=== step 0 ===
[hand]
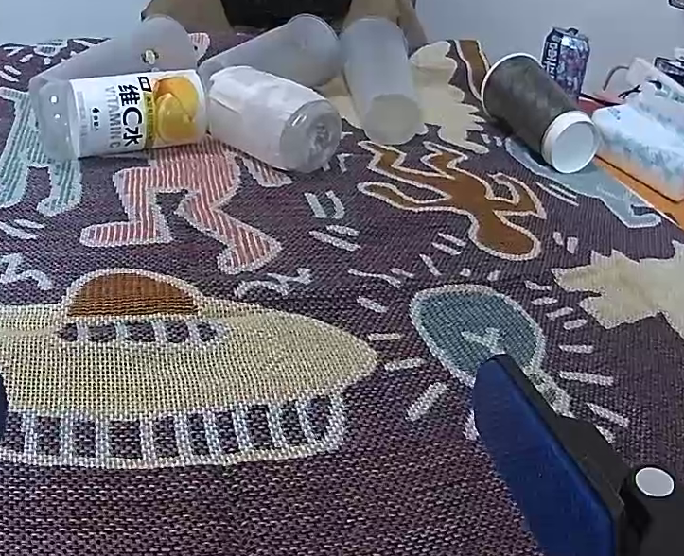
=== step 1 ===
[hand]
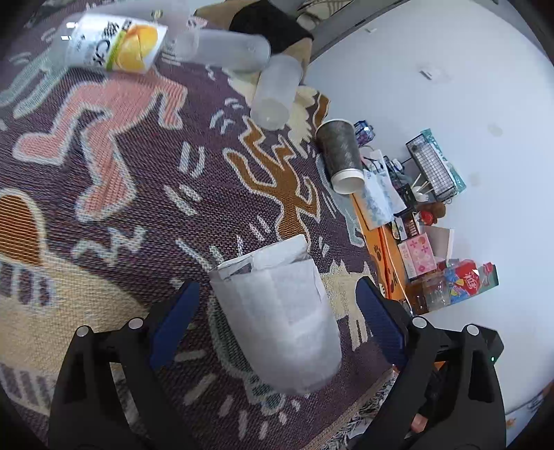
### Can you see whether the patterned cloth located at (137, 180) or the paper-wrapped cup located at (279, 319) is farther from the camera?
the patterned cloth

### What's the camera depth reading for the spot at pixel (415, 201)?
629 millimeters

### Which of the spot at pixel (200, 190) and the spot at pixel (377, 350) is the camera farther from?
the spot at pixel (377, 350)

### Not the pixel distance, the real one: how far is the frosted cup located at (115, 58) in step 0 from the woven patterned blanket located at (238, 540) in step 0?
425 millimeters

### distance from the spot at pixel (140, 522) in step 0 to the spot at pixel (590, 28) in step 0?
1399 millimeters

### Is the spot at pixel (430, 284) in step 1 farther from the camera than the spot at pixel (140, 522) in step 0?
yes

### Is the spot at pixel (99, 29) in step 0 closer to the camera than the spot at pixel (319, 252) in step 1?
no

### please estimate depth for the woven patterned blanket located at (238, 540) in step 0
198 millimeters

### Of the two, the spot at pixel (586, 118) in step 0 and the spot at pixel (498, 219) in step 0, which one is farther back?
the spot at pixel (586, 118) in step 0

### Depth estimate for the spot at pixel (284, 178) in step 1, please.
274 millimeters

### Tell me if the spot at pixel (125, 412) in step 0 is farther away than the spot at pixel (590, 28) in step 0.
no

